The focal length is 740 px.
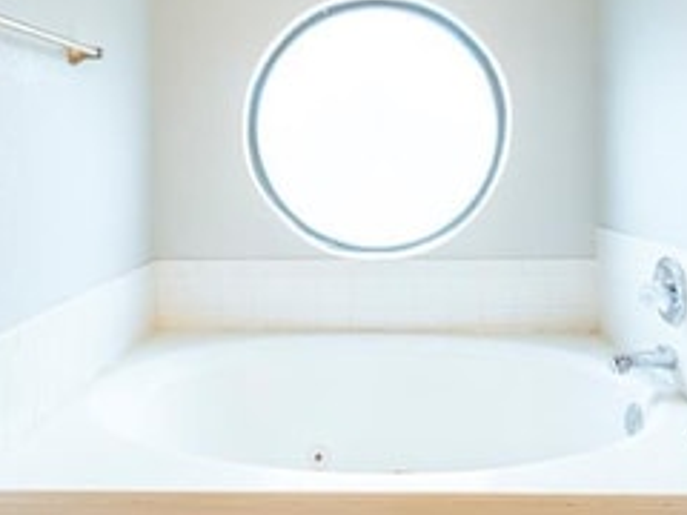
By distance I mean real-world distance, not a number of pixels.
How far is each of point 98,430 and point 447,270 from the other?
1.22 m

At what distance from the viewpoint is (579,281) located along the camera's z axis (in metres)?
2.43

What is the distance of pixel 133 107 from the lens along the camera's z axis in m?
2.20

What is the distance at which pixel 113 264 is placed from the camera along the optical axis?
2082 mm

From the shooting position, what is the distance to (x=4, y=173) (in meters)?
1.43

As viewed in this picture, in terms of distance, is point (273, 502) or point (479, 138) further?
point (479, 138)

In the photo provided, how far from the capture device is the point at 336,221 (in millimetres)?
2634

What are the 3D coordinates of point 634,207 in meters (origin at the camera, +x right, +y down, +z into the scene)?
(0.82, -0.15, 2.06)

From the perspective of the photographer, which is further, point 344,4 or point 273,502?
point 344,4

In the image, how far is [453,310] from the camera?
96.1 inches

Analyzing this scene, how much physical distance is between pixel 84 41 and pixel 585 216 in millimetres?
1618

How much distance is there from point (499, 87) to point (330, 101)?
2.15ft

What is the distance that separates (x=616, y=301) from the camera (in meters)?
2.24

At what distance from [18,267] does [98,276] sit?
0.46m

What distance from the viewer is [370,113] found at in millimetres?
3037

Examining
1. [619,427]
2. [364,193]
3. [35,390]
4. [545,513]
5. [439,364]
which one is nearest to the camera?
[545,513]

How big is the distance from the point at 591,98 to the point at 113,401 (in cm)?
168

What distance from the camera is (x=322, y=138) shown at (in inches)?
108

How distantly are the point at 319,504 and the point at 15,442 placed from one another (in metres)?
0.63

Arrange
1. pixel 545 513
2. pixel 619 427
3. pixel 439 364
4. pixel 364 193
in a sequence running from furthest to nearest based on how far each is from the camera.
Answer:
pixel 364 193
pixel 439 364
pixel 619 427
pixel 545 513

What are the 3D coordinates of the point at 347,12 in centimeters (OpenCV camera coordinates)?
(2, -83, 238)

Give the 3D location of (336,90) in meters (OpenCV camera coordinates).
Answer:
(-0.02, -0.65, 2.72)

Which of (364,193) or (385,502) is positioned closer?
(385,502)
